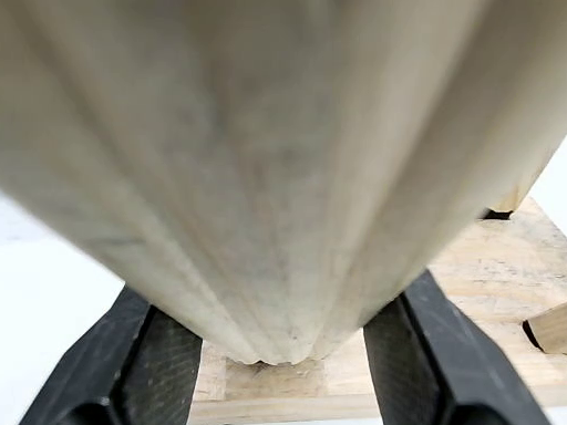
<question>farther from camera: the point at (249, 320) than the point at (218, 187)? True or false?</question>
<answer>True</answer>
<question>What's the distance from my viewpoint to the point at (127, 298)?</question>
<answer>It's 6.8 cm away.</answer>
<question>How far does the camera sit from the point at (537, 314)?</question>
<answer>The depth is 14.4 cm.</answer>
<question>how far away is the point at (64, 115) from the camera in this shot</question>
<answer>Close to 3.9 cm.</answer>
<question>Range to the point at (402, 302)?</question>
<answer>I'd say 6.5 cm.</answer>
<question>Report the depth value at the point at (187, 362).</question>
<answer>It's roughly 7.5 cm from the lens.</answer>
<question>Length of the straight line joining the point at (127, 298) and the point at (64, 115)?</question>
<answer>4.1 cm</answer>
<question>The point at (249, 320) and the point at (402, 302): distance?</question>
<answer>My estimate is 3.1 cm.</answer>
